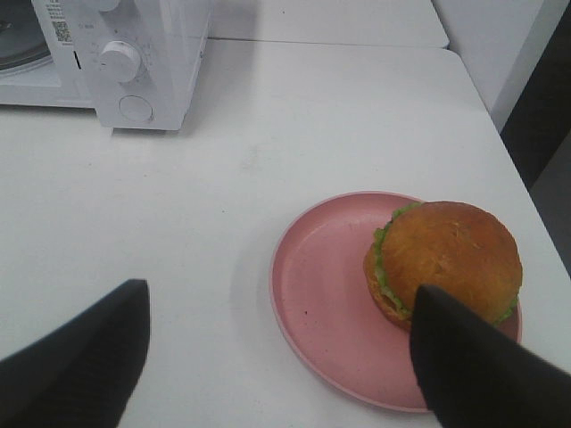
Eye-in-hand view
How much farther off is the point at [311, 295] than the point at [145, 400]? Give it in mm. 54
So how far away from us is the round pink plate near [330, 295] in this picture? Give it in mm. 388
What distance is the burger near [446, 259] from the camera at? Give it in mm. 314
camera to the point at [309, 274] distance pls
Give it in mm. 400
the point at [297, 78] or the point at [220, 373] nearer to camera point at [220, 373]
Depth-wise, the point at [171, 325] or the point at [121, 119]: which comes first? point at [171, 325]
